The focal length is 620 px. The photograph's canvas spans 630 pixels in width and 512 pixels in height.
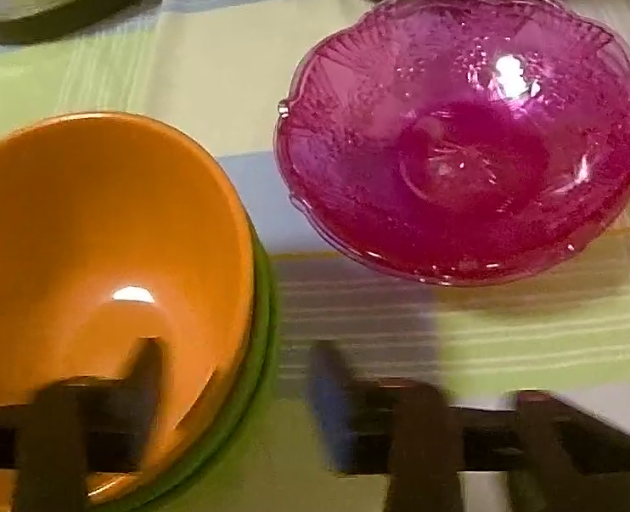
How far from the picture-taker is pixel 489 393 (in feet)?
0.905

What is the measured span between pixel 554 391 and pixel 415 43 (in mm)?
205

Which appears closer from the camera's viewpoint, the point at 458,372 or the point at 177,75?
the point at 458,372

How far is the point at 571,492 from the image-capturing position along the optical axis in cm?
6.7

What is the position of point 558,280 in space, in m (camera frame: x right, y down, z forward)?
(0.120, 0.014, 0.296)

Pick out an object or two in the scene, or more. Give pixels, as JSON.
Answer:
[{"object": "ruffled magenta see-through dish", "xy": [464, 134]}]

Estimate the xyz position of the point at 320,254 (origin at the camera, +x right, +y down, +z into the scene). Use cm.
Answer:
(0.3, -0.1, 32.9)

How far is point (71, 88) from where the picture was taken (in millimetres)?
441

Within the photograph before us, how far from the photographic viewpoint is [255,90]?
0.401 m

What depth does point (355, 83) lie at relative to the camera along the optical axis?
34.7cm

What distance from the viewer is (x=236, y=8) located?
1.475 feet

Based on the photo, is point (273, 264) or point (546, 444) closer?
point (546, 444)

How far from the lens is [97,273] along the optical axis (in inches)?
8.11

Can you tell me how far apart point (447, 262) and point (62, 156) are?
15.8 cm

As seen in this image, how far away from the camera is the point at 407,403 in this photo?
0.094 m

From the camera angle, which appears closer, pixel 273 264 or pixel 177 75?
pixel 273 264

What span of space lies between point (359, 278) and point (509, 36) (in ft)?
0.531
